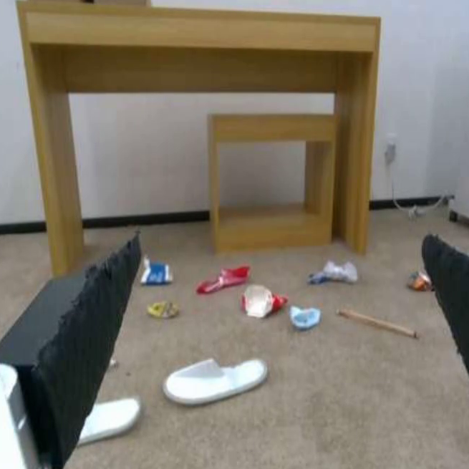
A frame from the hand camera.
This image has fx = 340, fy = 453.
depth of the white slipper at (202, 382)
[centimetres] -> 84.5cm
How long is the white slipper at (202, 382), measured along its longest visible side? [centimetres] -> 25.9cm
